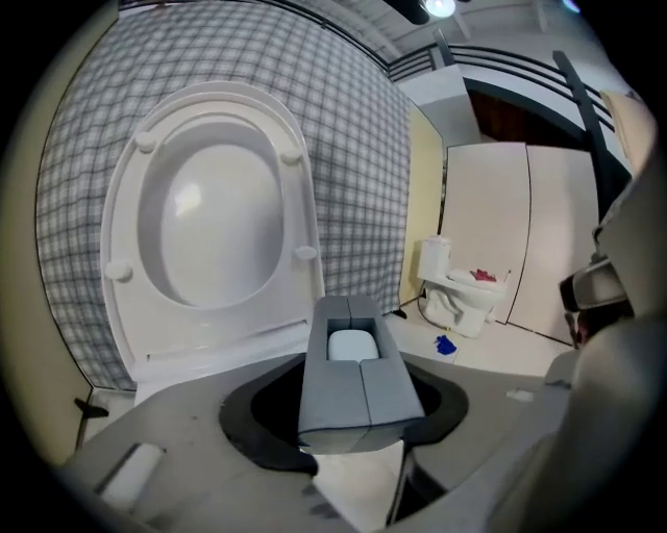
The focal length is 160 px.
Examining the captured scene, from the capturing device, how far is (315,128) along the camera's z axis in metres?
0.46

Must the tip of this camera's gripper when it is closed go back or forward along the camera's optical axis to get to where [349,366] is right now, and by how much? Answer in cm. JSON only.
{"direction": "back", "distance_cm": 4.1}

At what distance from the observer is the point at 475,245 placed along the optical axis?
1.20 meters

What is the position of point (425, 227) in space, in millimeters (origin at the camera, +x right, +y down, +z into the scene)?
(770, -364, 1231)

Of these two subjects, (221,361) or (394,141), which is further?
(394,141)

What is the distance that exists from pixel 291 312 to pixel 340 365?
0.23 m

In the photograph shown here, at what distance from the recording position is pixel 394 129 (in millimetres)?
726

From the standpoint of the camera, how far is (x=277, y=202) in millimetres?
252

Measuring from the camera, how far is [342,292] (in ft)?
2.50

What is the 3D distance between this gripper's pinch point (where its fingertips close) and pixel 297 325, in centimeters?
20.7

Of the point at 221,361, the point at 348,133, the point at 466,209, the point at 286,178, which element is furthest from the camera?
the point at 466,209

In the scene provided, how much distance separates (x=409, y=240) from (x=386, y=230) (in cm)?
33.9

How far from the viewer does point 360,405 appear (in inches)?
2.04

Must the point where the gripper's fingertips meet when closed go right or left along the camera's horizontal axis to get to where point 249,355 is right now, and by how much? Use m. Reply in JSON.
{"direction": "left", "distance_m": 0.149}

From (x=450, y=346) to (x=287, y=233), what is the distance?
3.586 ft

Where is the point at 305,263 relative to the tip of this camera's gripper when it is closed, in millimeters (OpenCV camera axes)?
(-64, -63, 174)

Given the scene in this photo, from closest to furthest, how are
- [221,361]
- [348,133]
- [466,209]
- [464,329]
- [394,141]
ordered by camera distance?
[221,361]
[348,133]
[394,141]
[464,329]
[466,209]

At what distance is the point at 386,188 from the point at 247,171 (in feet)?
2.45

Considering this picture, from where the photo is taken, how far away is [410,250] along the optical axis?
1.13 m

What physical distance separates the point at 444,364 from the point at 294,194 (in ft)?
0.97

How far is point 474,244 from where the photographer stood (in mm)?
1204

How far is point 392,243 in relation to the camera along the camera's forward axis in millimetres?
940

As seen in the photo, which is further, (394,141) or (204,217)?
(394,141)

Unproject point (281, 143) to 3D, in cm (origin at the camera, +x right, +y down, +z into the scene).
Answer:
(-9.5, -22.0, 22.1)

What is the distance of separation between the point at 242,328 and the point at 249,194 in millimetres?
236

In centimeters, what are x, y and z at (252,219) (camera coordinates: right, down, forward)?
(-15.4, -9.3, 26.2)

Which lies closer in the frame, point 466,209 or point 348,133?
point 348,133
